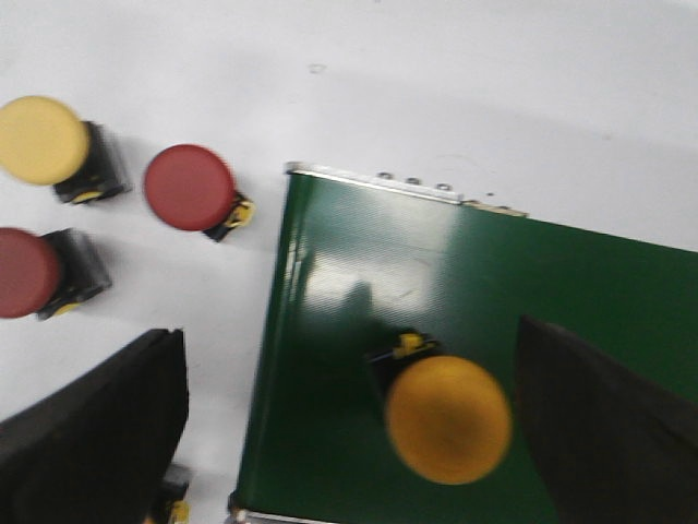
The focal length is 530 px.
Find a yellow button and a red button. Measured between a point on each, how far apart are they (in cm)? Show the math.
Yellow button: pixel (45, 139), depth ≈ 22.3 cm
Red button: pixel (190, 186), depth ≈ 22.9 cm
Gap across the image ≈ 6.1 cm
Depth gap = 22.9 - 22.3 = 0.6 cm
Straight-line distance = √(gap across the image² + depth gap²) = √(6.1² + 0.6²) = 6.1 cm
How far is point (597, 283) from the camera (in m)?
0.25
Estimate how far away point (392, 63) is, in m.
0.32
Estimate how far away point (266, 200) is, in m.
0.31
